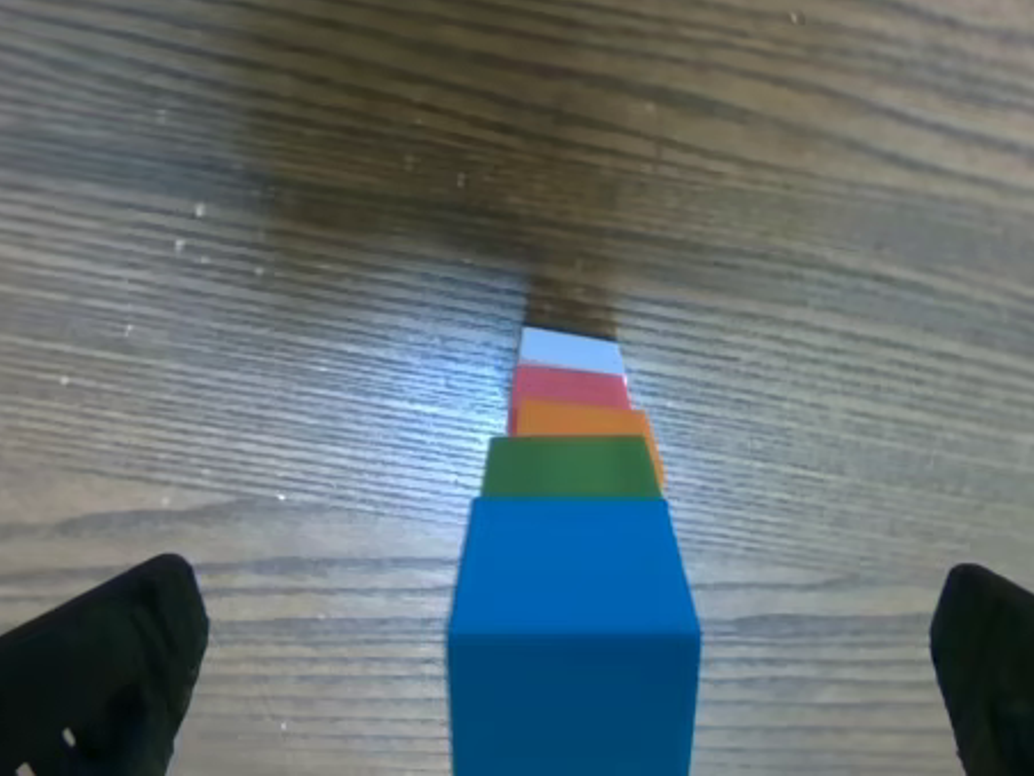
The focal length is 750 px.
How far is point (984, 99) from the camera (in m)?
0.18
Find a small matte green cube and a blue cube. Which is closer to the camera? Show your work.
Small matte green cube: pixel (538, 468), depth ≈ 11.8 cm
Blue cube: pixel (575, 626), depth ≈ 8.4 cm
Depths: 8.4 < 11.8
Answer: blue cube
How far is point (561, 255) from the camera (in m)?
0.19
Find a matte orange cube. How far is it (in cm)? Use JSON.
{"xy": [545, 417], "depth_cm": 13.9}
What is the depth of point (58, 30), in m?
0.17
